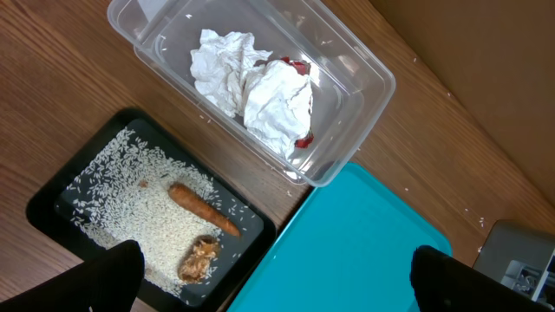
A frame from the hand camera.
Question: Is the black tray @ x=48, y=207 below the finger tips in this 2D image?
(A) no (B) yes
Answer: A

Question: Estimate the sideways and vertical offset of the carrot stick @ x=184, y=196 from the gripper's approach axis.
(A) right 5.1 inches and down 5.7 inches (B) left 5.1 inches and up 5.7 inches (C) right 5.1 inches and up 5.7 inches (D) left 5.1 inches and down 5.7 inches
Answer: D

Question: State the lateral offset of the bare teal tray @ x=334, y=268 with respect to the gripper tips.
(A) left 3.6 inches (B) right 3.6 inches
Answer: B

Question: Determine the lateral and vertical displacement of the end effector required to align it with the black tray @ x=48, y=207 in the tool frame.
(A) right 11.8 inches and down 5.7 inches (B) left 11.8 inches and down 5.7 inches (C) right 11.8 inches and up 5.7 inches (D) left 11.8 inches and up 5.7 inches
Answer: B

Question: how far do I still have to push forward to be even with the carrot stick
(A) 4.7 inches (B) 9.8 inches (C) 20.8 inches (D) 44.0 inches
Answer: B

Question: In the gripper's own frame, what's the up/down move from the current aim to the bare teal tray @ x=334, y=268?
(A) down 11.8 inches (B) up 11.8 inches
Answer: A

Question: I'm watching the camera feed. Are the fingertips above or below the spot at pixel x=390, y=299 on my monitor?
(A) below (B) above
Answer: B

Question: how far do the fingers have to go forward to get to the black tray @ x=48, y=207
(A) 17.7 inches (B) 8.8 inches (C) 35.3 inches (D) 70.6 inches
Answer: B

